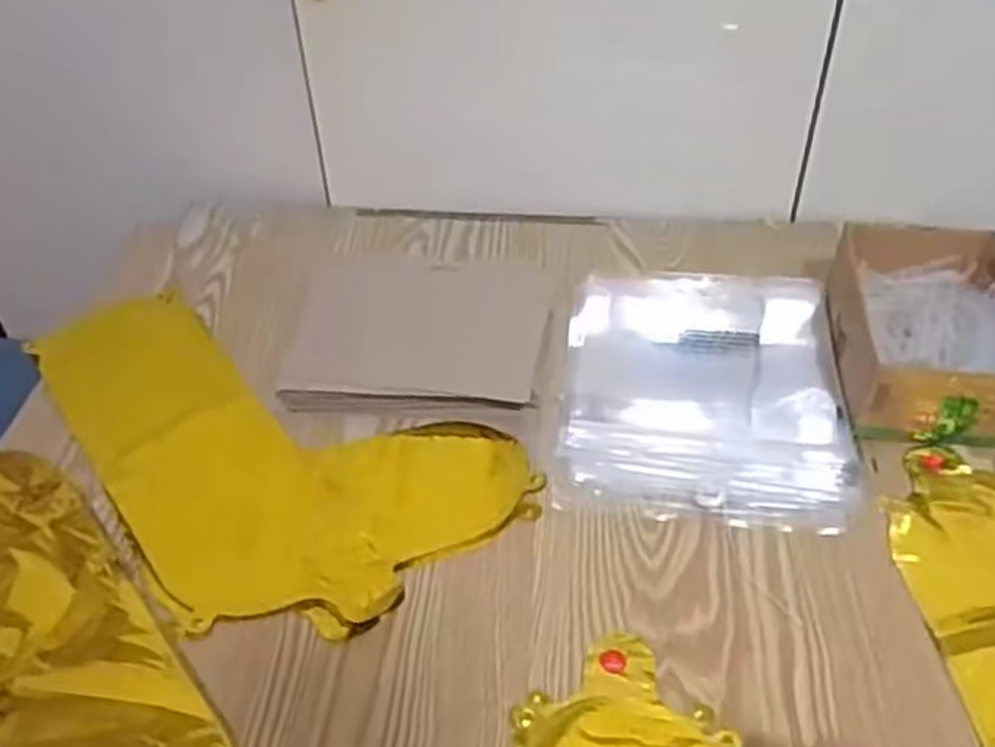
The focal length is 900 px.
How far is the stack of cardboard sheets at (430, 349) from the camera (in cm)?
73.1
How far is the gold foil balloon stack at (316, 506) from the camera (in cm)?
65.7
